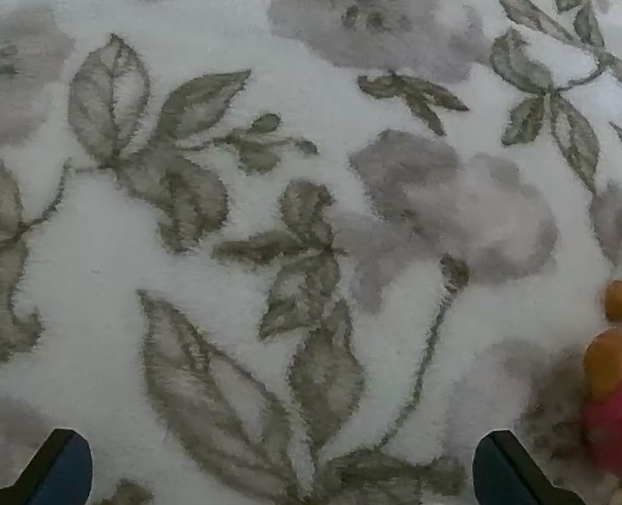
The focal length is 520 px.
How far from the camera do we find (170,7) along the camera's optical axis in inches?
6.16

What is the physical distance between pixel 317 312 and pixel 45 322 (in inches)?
2.78

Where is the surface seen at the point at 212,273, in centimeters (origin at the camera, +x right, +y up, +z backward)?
(-2.5, -0.5, -13.2)

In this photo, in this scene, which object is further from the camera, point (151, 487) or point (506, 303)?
point (506, 303)

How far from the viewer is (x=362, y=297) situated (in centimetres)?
13.6

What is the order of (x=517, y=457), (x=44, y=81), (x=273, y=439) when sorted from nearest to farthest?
(x=517, y=457)
(x=273, y=439)
(x=44, y=81)

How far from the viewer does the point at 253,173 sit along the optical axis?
14.3cm

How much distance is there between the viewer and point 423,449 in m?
0.126

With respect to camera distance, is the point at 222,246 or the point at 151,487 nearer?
the point at 151,487

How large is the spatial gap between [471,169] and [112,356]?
4.59 inches

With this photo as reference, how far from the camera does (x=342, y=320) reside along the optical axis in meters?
0.134

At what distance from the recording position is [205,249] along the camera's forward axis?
134 mm

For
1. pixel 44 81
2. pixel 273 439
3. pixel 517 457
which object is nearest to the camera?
pixel 517 457

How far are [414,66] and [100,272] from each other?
117 millimetres

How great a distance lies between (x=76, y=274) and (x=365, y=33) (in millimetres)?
117

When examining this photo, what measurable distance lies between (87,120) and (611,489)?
0.194m

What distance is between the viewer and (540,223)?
0.154m

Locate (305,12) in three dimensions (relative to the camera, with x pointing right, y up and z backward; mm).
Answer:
(-1, 80, -160)

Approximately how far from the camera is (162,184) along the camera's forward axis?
0.138m

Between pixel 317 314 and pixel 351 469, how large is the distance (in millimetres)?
40

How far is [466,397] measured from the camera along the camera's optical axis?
0.434 feet

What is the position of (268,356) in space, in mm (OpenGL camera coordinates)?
(-11, -26, -128)

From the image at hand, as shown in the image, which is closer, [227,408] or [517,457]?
[517,457]
